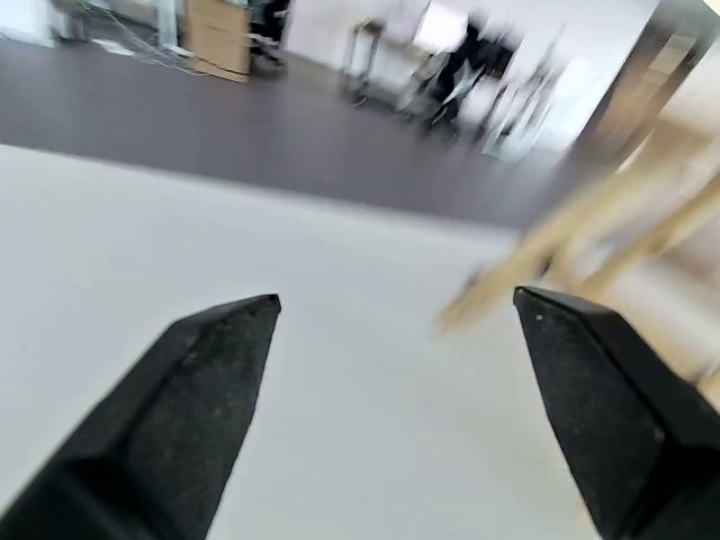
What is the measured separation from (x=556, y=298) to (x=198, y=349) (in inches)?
3.12

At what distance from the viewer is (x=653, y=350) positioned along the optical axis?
63mm

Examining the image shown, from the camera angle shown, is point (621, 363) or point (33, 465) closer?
point (621, 363)

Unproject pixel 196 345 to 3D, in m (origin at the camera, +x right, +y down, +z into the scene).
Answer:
(-0.034, 0.011, 0.063)

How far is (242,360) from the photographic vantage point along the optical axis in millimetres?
79

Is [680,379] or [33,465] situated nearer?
[680,379]

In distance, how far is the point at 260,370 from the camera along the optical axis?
89mm

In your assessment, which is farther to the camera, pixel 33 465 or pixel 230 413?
pixel 33 465

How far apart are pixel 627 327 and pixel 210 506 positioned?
8.8 centimetres

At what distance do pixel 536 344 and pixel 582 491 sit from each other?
32mm

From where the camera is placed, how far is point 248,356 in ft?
0.268

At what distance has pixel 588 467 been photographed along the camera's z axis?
6.7 centimetres

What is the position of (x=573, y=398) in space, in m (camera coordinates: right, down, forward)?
(0.040, 0.023, 0.072)

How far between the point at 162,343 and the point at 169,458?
2.0 cm

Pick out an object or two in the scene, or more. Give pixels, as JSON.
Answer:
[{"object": "blurred stool legs", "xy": [584, 224]}]

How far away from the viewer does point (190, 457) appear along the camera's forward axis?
0.060m

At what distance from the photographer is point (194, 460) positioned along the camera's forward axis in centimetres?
6.1

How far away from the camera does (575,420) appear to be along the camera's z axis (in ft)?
0.232
